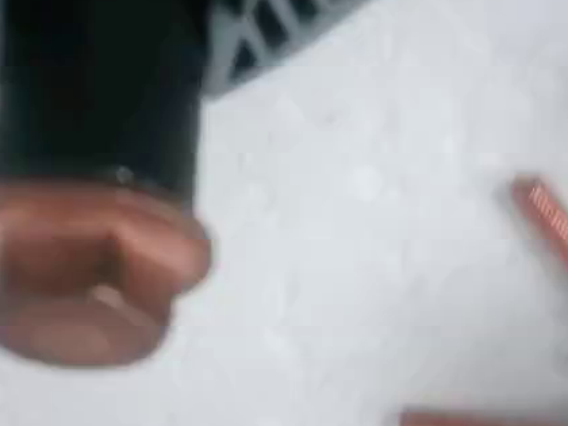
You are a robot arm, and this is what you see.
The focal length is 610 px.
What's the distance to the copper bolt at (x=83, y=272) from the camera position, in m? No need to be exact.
About 0.09 m.
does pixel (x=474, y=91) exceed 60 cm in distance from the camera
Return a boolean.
false
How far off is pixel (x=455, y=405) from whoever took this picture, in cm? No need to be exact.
Roughly 28 cm from the viewpoint.
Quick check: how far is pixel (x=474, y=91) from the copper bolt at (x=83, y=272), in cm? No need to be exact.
About 28 cm.
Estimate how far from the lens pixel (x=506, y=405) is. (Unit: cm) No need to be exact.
Looks like 28 cm.
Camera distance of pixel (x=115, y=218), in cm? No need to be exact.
9 cm.
